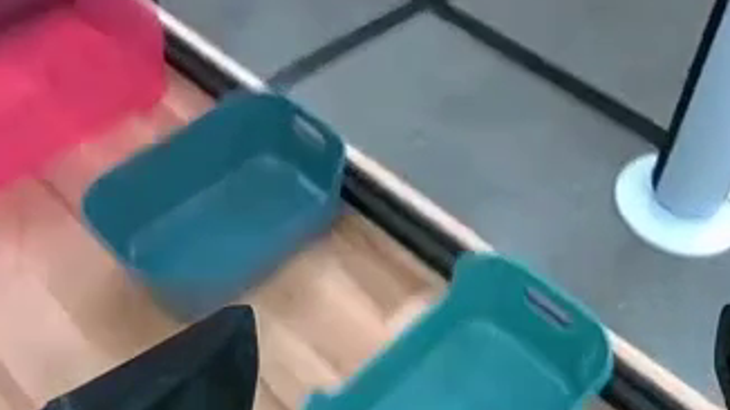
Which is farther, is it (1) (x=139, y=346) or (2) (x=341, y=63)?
(2) (x=341, y=63)

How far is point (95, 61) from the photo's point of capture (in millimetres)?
539

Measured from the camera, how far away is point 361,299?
471 millimetres

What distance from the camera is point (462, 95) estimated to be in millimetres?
1880

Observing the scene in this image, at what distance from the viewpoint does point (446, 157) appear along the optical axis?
1.735m

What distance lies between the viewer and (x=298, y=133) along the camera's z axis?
519 millimetres

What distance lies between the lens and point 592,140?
175.7cm

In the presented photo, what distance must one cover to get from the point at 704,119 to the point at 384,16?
104.8 centimetres

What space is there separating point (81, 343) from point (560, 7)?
6.408 feet

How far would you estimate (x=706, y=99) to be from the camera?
1304 mm

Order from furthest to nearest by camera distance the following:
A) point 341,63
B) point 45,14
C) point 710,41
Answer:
point 341,63 → point 710,41 → point 45,14

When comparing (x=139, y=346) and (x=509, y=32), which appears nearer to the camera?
(x=139, y=346)

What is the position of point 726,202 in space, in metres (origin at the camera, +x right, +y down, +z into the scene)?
(0.813, -0.006, 1.567)

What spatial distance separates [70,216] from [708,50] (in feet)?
3.686

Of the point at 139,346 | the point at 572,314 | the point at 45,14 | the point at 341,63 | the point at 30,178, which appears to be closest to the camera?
the point at 572,314

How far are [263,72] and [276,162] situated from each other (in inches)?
57.99

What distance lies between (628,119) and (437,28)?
606mm

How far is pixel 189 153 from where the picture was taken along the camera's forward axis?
506mm

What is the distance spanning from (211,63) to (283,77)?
1363 millimetres

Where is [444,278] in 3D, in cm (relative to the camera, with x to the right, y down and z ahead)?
(5.3, 4.8, 47.6)

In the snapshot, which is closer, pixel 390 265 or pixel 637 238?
pixel 390 265

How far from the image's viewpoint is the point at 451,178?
1.691m

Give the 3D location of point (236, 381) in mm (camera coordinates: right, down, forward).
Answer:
(-17, 23, 98)
